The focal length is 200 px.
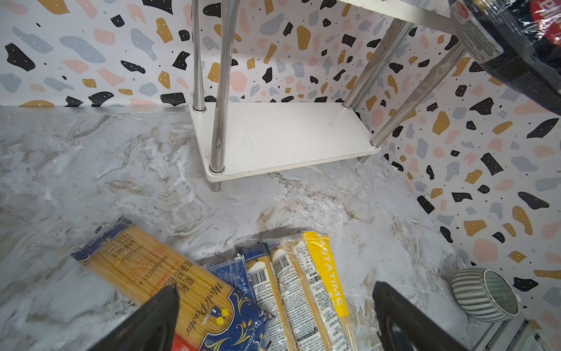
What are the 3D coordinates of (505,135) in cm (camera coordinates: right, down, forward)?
(56.5, -11.6, 48.7)

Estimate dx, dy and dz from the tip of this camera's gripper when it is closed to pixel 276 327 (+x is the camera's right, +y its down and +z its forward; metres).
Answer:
(0.000, 0.149, 0.204)

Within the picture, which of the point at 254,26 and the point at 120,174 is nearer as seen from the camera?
the point at 120,174

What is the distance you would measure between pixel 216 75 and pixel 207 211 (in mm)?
342

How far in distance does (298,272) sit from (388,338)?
0.863ft

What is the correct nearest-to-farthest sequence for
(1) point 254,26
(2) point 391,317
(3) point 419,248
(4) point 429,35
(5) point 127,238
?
(2) point 391,317
(5) point 127,238
(1) point 254,26
(3) point 419,248
(4) point 429,35

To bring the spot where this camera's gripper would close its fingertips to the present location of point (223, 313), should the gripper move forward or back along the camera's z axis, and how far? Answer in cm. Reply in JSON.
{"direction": "forward", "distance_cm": 17.4}

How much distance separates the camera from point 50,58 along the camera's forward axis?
1.215 feet

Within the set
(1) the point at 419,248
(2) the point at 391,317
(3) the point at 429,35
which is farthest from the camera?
(3) the point at 429,35

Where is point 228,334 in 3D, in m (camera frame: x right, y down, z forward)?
(-0.064, 0.181, 0.256)

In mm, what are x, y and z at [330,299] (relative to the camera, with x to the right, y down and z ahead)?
(90, 180, 332)

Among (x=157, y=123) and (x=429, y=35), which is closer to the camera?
(x=157, y=123)

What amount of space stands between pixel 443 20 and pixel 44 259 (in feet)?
2.16

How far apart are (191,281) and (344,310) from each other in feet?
0.85

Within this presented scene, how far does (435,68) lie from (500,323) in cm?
57.5

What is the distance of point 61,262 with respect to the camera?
0.955 feet

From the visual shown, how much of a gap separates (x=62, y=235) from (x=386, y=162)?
2.655 ft

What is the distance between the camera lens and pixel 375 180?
1.966ft

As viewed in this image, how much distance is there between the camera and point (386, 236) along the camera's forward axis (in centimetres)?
49.9

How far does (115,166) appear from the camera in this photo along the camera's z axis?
15.15 inches

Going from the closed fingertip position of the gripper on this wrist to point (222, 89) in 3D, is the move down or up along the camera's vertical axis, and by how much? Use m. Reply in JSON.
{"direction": "up", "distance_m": 0.161}

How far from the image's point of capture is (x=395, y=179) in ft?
2.08

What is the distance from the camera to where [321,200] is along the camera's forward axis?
49.6 cm

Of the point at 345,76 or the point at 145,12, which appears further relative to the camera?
the point at 345,76

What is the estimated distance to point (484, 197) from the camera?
1.755 ft

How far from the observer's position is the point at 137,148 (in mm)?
419

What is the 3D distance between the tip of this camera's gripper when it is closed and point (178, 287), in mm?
241
